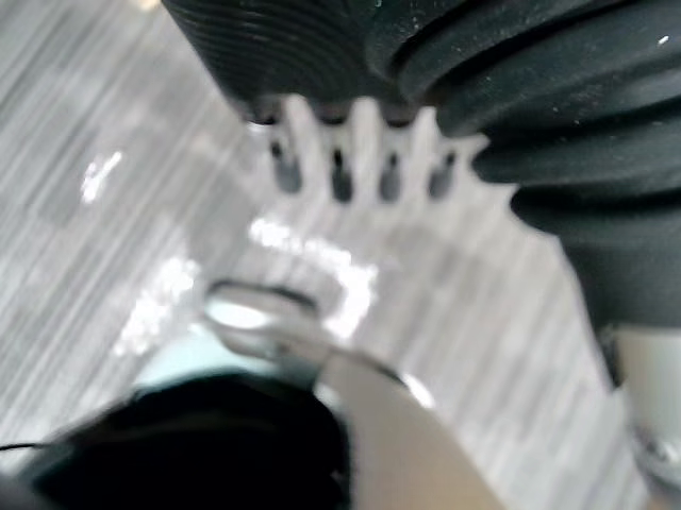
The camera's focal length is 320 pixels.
**Farther one, point 342,132 or point 40,198?**
point 40,198

**quick q: point 315,32 under 10 cm from the cam? Return a boolean.**
true

**How far from the camera would you say point 239,176 is?**
55.2 cm

**Is point 407,321 less than 100 cm out from the lens? Return a boolean.**
true

**Depth of point 55,95 from the viewer?**
48.9 cm

